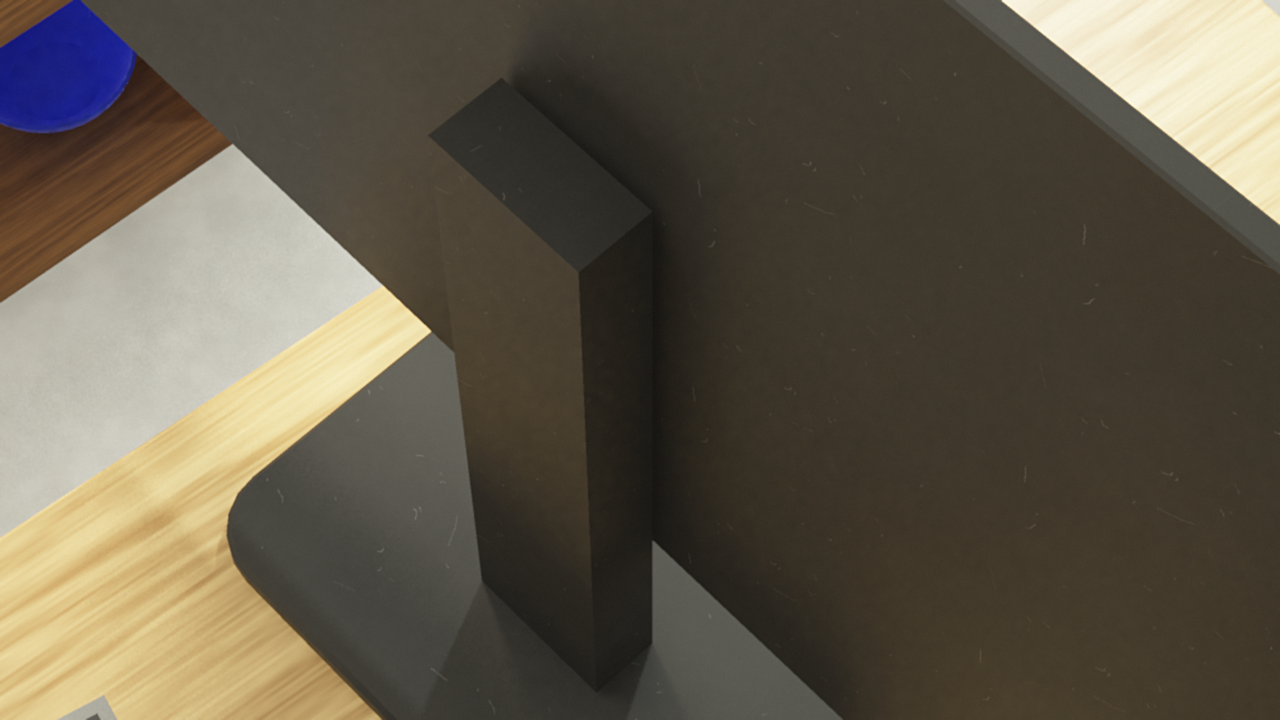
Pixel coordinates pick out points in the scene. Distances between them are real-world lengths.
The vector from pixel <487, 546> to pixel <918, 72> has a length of 39 centimetres.
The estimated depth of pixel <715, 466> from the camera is 83 centimetres.
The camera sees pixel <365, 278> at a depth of 205 centimetres.
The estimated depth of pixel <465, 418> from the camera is 88 centimetres.
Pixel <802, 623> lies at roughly 85 centimetres from the camera.
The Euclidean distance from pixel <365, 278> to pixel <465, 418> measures 118 centimetres.
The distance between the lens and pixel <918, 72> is 59 centimetres.
